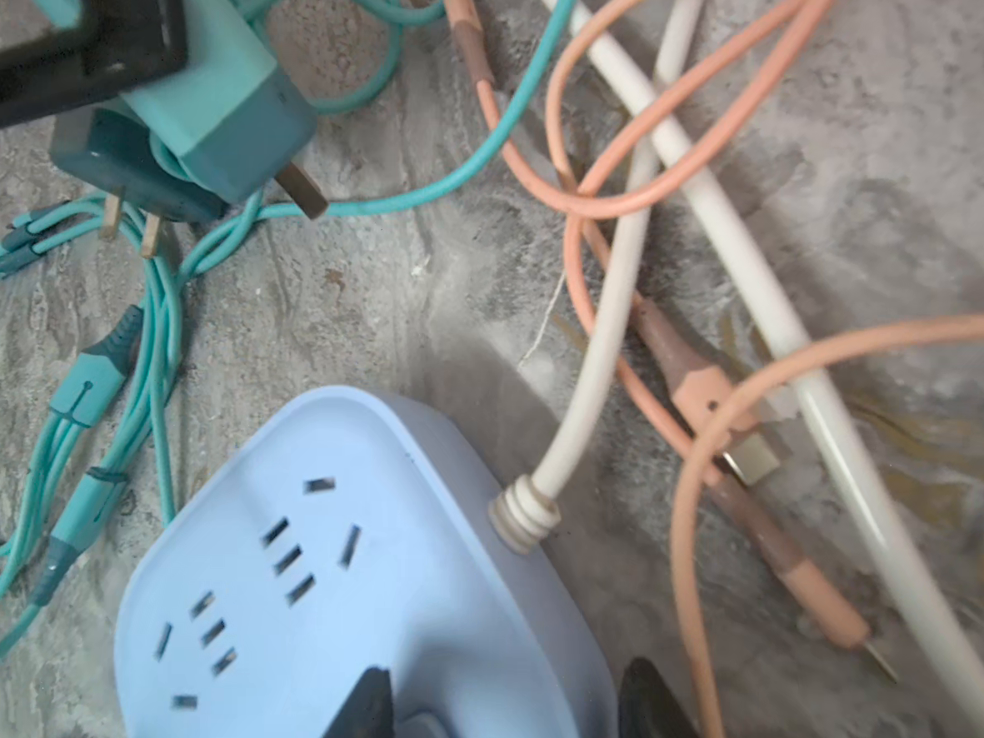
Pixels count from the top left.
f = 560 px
the teal plug @ (94, 379) sideways distance from gripper: left: 5.0 inches
in-hand camera vertical offset from the gripper axis to the teal plug @ (94, 379): up: 0.2 inches
